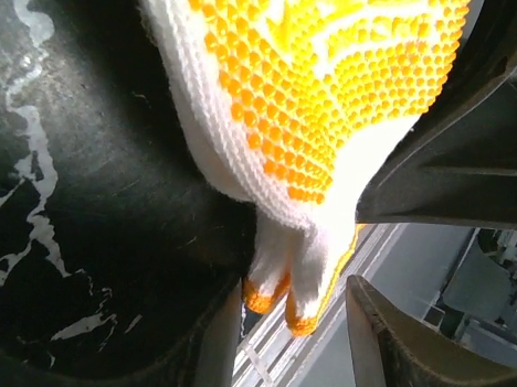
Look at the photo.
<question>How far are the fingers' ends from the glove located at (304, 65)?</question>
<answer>7.4 cm in a straight line.</answer>
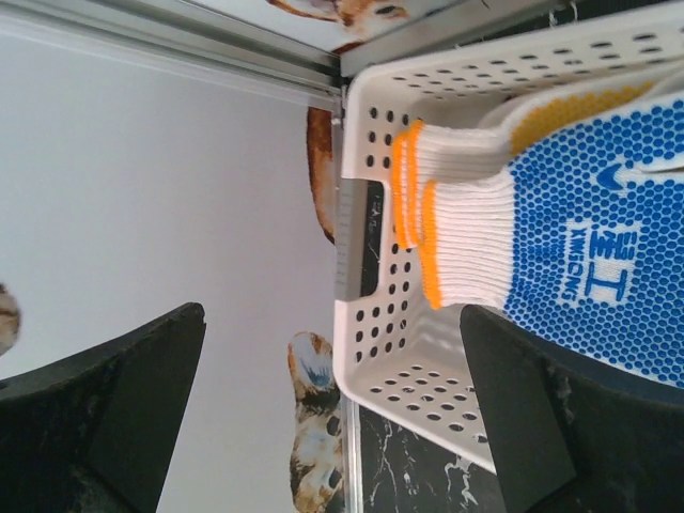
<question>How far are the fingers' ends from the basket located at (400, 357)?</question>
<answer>18.6 cm in a straight line.</answer>
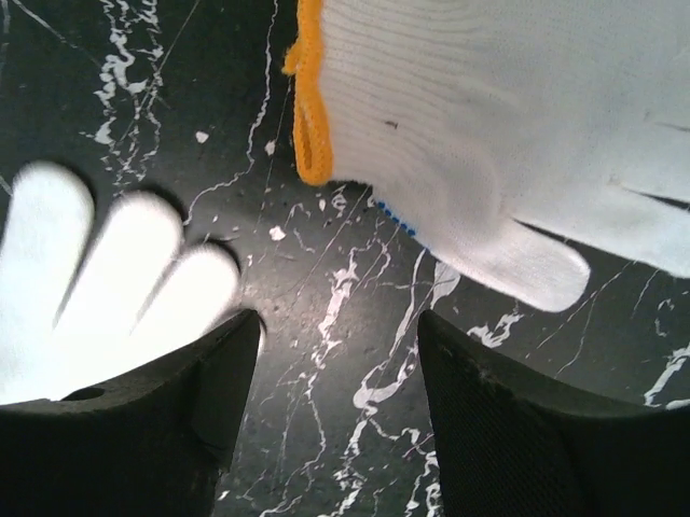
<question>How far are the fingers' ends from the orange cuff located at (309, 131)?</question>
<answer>6.4 cm in a straight line.</answer>
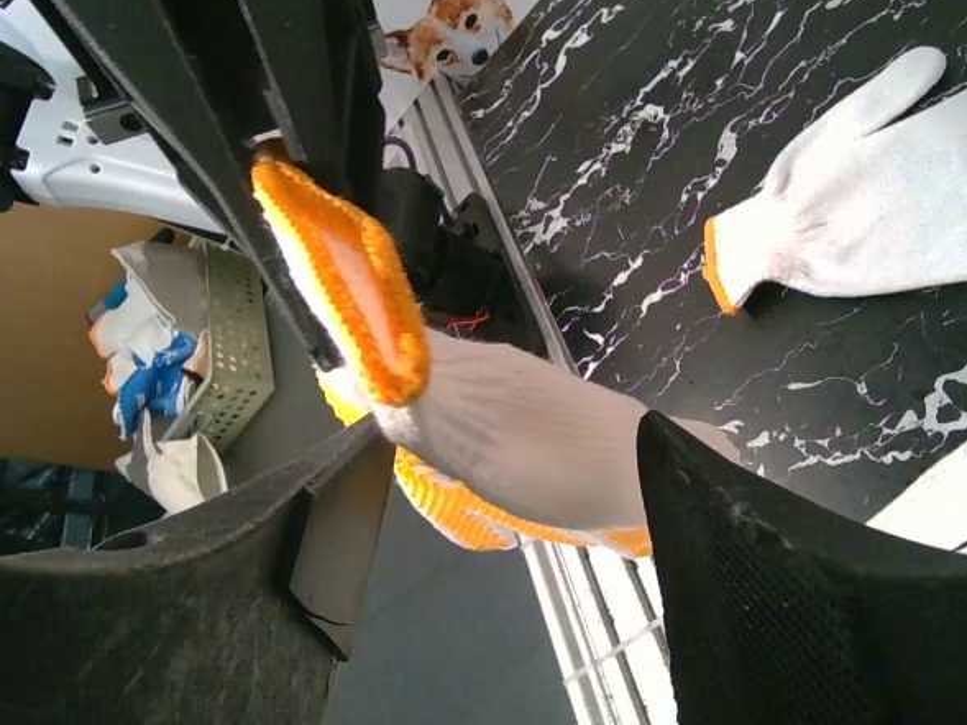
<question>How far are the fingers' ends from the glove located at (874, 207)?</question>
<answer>29.2 cm in a straight line.</answer>
